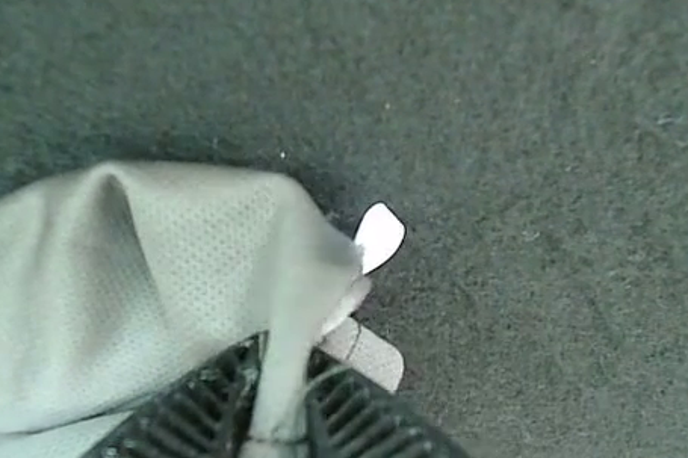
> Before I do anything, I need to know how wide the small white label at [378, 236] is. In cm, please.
~1.1cm
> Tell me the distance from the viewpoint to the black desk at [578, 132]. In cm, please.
~14.8cm
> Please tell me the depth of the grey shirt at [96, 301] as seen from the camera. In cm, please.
~14.9cm
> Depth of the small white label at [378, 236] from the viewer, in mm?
~152mm
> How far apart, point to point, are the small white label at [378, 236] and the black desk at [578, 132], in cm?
~4.8cm
